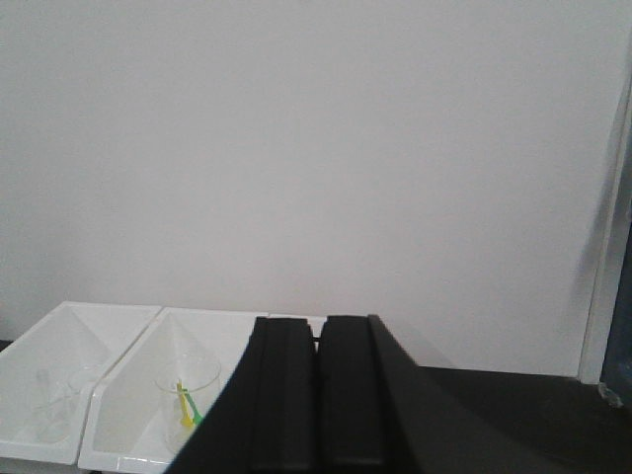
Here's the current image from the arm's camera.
1. Distance of point [490, 416] from the lens (mm)? A rough figure will do.
643 millimetres.
2. I want to know how far point [106, 363] is from the camera. Give it in mm. A rough figure will do.
582 millimetres.
3. Camera distance of point [31, 358] (mm)? A rough figure will do.
639 millimetres.
4. I'd like the distance from the camera to point [423, 141]. Give it in mm. A rough figure will do.
642 millimetres.
5. How far is point [241, 155] from where the picture was taken (mm)? A rough figure will do.
683 millimetres.
6. Report the depth value at point [605, 144]. Give it in mm. A rough figure will do.
613 millimetres.
